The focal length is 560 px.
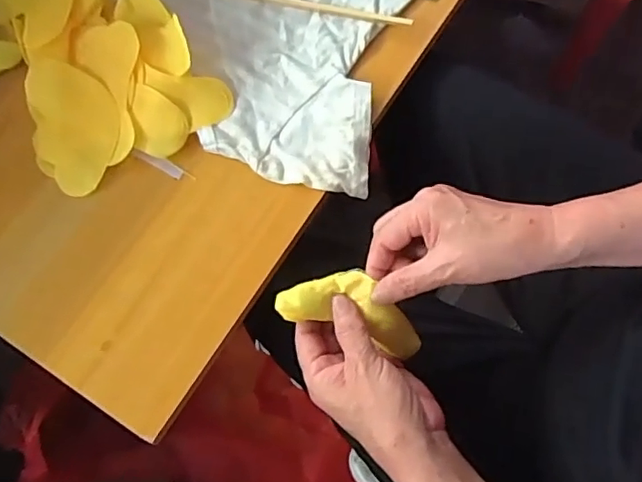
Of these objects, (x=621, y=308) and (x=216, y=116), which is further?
(x=216, y=116)

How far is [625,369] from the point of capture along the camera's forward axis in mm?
351

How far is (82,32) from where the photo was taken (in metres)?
0.514

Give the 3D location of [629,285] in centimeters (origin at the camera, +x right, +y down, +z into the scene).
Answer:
(21.3, 3.1, 37.4)

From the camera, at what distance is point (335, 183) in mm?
456

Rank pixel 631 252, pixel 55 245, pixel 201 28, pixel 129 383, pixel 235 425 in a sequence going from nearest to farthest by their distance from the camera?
pixel 631 252
pixel 129 383
pixel 55 245
pixel 201 28
pixel 235 425

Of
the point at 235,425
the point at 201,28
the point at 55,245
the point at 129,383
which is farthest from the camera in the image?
the point at 235,425

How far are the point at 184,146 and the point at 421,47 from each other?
225 millimetres

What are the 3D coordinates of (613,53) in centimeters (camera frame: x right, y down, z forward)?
(58.2, -37.2, 108.4)

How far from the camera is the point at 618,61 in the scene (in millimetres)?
1089

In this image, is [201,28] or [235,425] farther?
[235,425]

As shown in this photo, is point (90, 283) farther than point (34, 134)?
No

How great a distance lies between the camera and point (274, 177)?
46.4 cm

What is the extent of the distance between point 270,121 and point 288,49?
78 mm

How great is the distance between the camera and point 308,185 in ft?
1.499

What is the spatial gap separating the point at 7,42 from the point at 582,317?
1.817 ft

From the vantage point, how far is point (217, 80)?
1.628ft

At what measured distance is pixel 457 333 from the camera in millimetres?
477

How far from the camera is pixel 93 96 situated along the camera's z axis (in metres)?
0.487

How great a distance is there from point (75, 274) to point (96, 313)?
3.8 centimetres

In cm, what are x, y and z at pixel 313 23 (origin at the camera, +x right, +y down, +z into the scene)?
(-0.6, -20.0, 51.4)

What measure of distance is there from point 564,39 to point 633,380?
3.190 feet

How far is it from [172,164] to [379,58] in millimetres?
203
